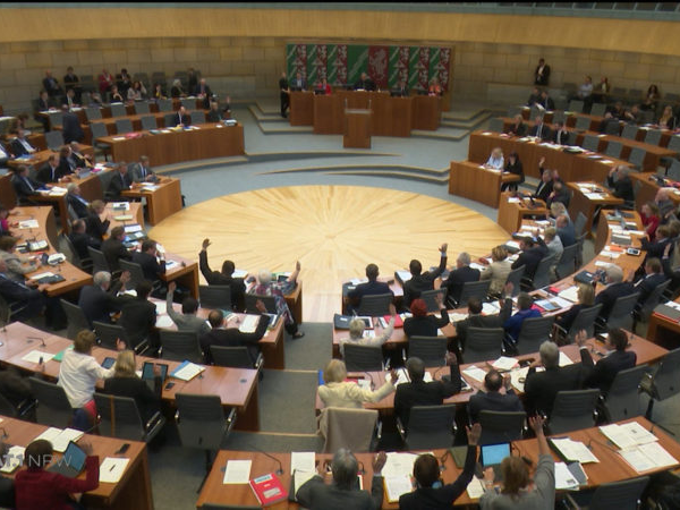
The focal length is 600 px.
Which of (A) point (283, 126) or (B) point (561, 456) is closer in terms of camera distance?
(B) point (561, 456)

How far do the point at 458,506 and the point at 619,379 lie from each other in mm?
2589

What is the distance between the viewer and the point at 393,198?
617 inches

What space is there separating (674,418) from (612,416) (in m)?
1.42

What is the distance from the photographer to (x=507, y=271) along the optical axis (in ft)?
30.8

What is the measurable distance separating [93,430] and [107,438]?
65cm

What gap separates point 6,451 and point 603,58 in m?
22.1

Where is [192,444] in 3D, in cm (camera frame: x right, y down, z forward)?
(-149, 191, 610)

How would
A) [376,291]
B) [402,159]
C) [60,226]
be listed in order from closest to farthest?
[376,291] < [60,226] < [402,159]

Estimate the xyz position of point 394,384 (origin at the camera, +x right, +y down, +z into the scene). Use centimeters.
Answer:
(60, 141, 656)

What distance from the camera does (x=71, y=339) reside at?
812cm

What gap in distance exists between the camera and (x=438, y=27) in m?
21.5

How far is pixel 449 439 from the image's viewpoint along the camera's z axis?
612 centimetres

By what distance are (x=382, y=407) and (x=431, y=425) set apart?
1.88 ft

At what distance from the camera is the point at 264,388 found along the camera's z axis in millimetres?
7887

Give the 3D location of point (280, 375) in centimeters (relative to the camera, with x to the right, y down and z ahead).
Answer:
(-80, 162, 813)

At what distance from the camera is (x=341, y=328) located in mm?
7973

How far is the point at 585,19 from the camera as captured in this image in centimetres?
1919

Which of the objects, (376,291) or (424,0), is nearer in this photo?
(376,291)

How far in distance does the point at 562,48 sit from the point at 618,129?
246 inches

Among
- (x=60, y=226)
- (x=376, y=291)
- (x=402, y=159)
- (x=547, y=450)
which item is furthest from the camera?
(x=402, y=159)

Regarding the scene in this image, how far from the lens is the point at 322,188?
16397 mm

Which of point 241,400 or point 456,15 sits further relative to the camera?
point 456,15
